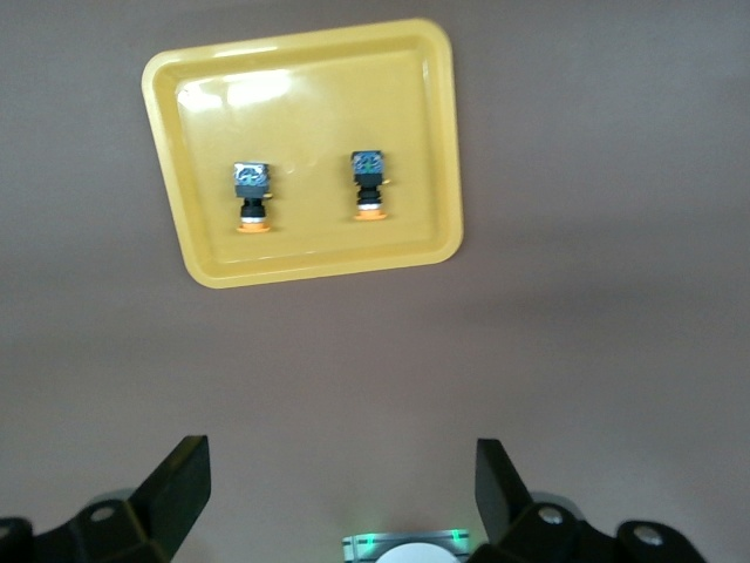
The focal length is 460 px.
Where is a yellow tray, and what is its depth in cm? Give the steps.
Location: (315, 272)
Edges: (162, 172), (457, 137)
Size in pixels = √((457 − 162)² + (172 − 137)²) = 297 px
True size ≈ 33.6 cm
Depth = focal length × true size / size in pixels = 460 × 33.6 / 297 = 52.0 cm
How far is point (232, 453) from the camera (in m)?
0.652
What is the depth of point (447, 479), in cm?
66.7
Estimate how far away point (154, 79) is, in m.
0.483
